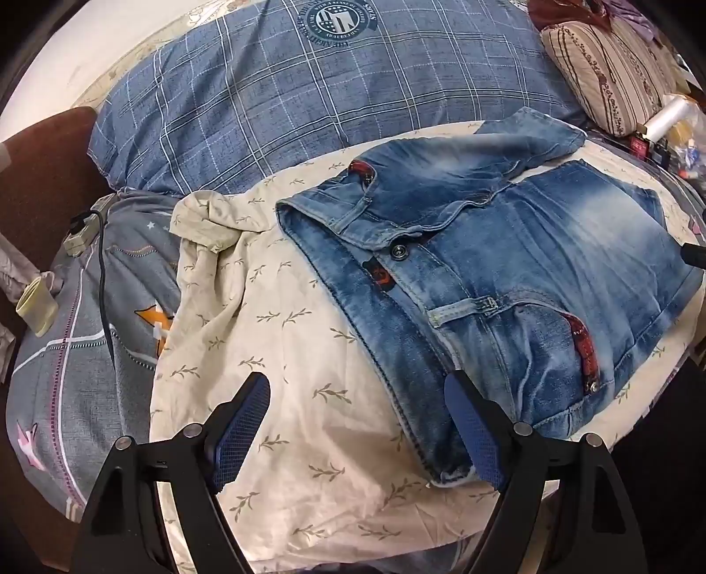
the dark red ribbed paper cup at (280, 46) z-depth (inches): No dark red ribbed paper cup visible
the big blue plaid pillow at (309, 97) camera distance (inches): 15.1
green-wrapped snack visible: No
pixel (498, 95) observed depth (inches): 15.8
